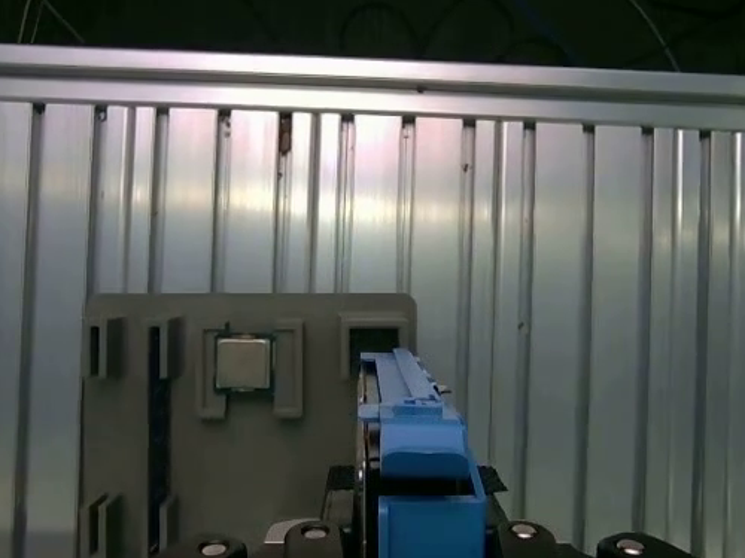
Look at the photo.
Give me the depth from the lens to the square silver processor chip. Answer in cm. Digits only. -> 35.7
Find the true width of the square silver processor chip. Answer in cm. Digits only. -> 3.2
